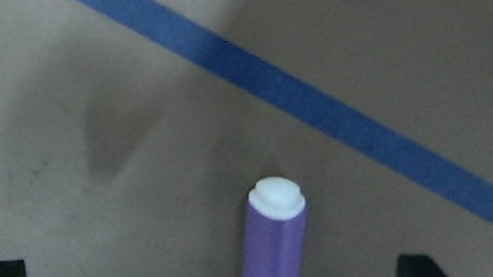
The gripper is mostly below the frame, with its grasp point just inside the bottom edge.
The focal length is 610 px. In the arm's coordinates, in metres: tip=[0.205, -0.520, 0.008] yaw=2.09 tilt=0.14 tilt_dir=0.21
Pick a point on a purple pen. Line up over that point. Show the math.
Purple pen: pixel (276, 218)
Going straight down, the gripper lands at: (206, 231)
Error right in the picture ≈ 0.018 m
Error up in the picture ≈ 0.012 m
Picture right, in the arm's axes = (cos(yaw), sin(yaw)) = (cos(2.09), sin(2.09)) = (-0.496, 0.868)
Picture up, in the arm's axes = (-sin(yaw), cos(yaw)) = (-0.868, -0.496)
Move = error right × picture right + error up × picture up = 0.018 × (-0.496, 0.868) + 0.012 × (-0.868, -0.496) = (-0.019, 0.010) m
New position = tip + move = (0.205, -0.520) + (-0.019, 0.010) = (0.186, -0.510) m
Length of the move = √((-0.019)² + 0.010²) = 0.021 m
Lined up before moving (within 0.02 m)? 0.021 ≥ 0.02, so no
